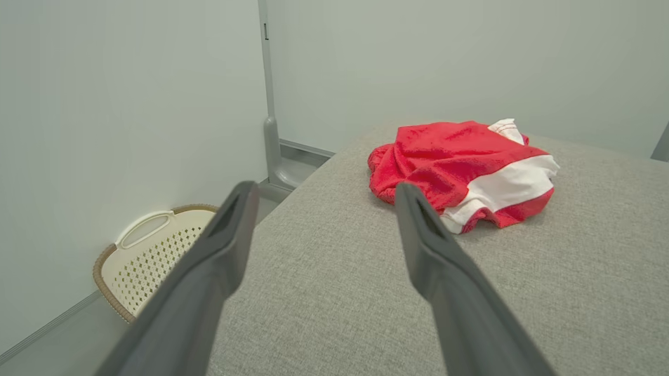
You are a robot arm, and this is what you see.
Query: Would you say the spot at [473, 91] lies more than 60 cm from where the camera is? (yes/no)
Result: yes
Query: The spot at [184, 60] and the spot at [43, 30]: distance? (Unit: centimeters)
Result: 21.8 cm
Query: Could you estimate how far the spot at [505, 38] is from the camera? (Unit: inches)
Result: 28.2 in
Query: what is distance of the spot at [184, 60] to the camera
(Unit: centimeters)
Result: 59.2 cm
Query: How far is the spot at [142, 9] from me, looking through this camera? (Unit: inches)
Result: 19.7 in
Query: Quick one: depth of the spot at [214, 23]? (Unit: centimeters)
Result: 62.1 cm
